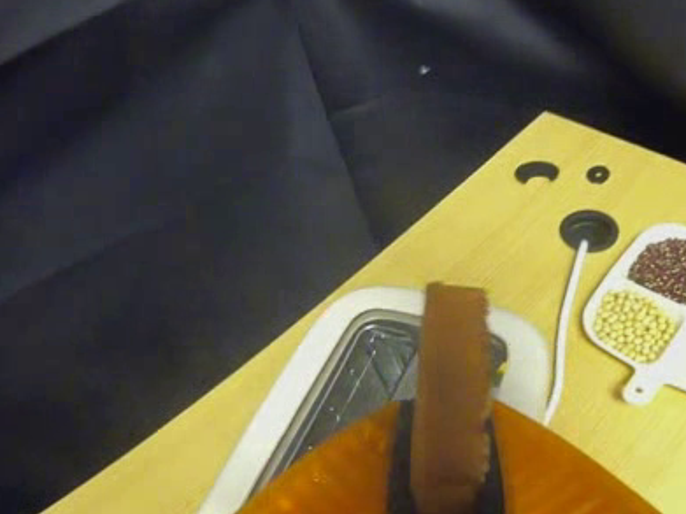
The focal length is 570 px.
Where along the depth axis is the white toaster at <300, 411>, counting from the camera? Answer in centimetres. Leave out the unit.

25.7

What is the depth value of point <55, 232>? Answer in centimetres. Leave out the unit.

63.7

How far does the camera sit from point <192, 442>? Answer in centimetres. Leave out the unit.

43.2

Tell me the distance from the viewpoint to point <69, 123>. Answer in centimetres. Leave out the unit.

58.9

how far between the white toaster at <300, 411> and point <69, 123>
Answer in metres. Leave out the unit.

0.506

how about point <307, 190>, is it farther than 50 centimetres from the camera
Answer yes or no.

Yes.

